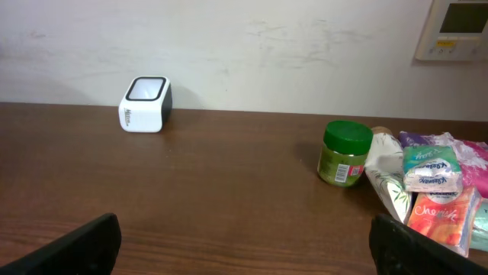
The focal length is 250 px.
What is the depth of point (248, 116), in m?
0.59
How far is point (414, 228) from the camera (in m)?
0.28
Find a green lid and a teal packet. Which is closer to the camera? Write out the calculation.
Green lid: at (348, 136), depth ~ 33.9 cm
Teal packet: at (432, 173), depth ~ 27.8 cm
Compare the depths: 27.8 < 33.9
Answer: teal packet
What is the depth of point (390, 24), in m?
0.51
